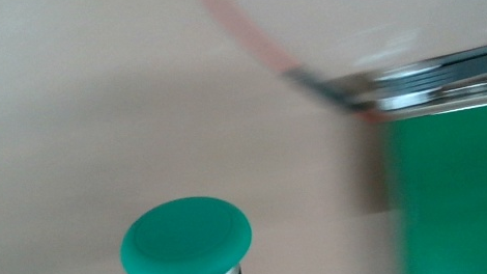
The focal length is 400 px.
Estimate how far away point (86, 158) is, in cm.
32.8
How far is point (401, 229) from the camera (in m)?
0.27
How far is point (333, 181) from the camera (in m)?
0.33
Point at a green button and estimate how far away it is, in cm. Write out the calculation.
Position in the image: (188, 241)
Edges: (123, 261), (249, 225)
Size in pixels = √((249 − 123)² + (261 − 225)²) = 131 px
Actual size ≈ 3.9 cm
Depth = focal length × actual size ÷ size in pixels = 400 × 3.9 ÷ 131 = 11.9 cm
